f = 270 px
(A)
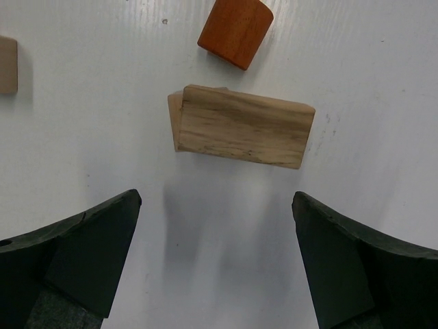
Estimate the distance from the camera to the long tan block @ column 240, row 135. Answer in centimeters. Roughly 12.3 cm.
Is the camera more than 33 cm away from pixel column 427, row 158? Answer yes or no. no
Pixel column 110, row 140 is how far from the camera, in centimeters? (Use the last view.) It's about 17.2 cm away.
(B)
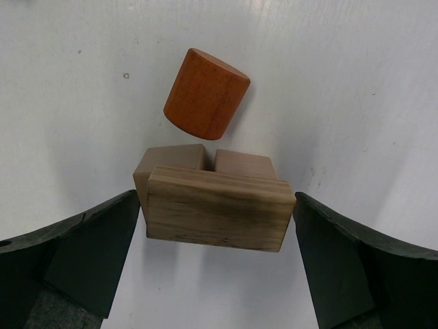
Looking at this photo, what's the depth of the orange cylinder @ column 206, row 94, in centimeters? It's roughly 10.5 cm from the lens.
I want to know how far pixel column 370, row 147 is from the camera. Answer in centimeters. Depth: 14.5 cm.
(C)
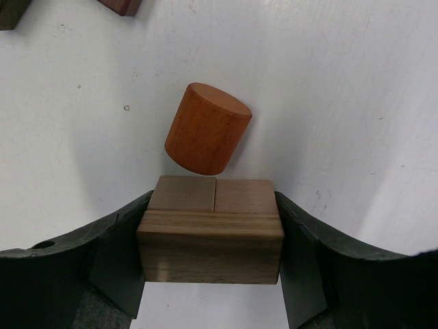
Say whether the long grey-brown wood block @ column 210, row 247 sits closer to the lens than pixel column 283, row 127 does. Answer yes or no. yes
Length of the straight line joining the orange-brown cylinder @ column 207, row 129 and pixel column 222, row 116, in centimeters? I'd say 0.7 cm.
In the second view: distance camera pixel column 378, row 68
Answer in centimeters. It's roughly 12.7 cm from the lens.
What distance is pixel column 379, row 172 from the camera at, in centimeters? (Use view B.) Its depth is about 15.2 cm.
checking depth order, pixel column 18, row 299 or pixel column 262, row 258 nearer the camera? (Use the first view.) It looks like pixel column 18, row 299 is nearer.
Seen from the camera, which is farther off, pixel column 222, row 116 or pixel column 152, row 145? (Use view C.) Pixel column 152, row 145 is more distant.
